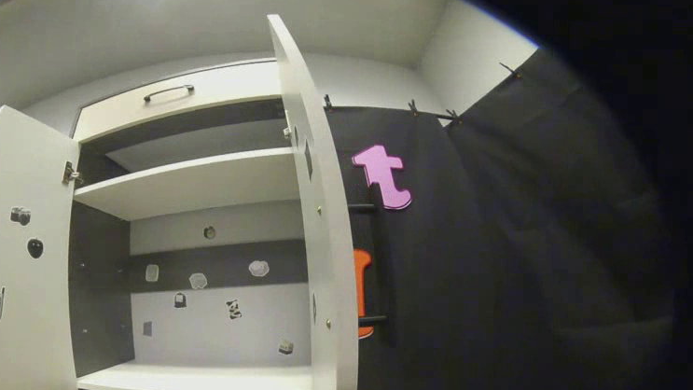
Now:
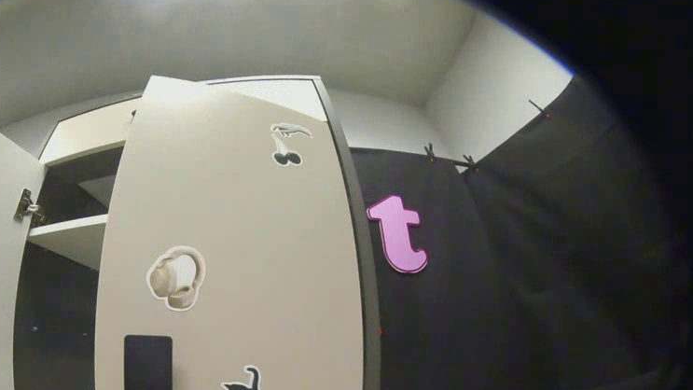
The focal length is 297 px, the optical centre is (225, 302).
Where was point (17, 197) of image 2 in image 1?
[62, 167]
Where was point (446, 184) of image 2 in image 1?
[429, 135]
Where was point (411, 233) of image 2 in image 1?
[395, 176]
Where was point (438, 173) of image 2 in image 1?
[421, 125]
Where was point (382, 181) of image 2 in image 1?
[367, 134]
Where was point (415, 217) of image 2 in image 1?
[398, 163]
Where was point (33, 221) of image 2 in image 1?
[75, 184]
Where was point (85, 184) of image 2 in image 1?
[111, 154]
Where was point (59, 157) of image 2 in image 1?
[89, 135]
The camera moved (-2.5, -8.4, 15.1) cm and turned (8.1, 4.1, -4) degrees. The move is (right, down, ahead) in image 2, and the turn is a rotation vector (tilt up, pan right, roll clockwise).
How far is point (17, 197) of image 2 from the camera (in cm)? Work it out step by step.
Match in image 1: (62, 167)
Lens distortion: too large to triangulate
Depth ≈ 37.2 cm
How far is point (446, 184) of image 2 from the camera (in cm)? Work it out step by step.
Match in image 1: (429, 135)
Lens distortion: too large to triangulate
Depth ≈ 78.1 cm
